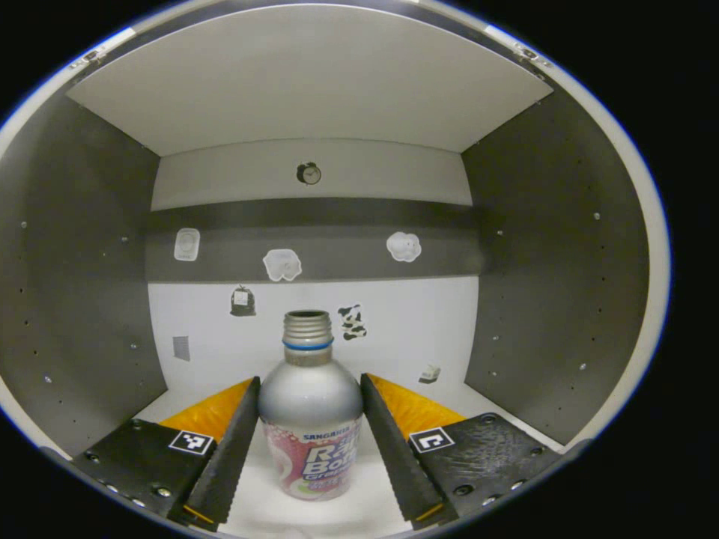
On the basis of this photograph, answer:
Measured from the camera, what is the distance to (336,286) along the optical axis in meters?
0.29

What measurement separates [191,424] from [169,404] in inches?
10.68

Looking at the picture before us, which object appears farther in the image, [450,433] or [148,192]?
[148,192]

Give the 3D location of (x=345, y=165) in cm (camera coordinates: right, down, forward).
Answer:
(-1.3, -15.6, 28.9)

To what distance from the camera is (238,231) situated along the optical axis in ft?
0.85

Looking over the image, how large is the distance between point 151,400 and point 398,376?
1.185 ft

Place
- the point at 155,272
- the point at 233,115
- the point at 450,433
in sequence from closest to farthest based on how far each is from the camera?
the point at 450,433, the point at 233,115, the point at 155,272

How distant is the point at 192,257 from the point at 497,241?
1.309 feet

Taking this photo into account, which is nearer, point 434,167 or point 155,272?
point 155,272

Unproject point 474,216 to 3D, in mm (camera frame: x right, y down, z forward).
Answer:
(180, -90, 331)

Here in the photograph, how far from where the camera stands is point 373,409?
0.363 feet

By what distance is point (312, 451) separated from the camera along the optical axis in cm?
9.5

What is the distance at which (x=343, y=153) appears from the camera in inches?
11.36

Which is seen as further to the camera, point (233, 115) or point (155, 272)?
point (155, 272)

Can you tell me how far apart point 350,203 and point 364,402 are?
0.811ft

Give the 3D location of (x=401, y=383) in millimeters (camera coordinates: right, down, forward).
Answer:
(69, 186, 311)

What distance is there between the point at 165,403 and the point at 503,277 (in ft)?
1.67

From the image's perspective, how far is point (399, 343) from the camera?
1.007 ft

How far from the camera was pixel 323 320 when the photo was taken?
11.6cm

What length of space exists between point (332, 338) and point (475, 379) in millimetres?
312

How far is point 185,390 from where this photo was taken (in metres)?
0.24

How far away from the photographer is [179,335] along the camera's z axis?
9.51 inches

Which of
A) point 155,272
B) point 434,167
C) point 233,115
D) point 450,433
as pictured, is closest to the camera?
point 450,433
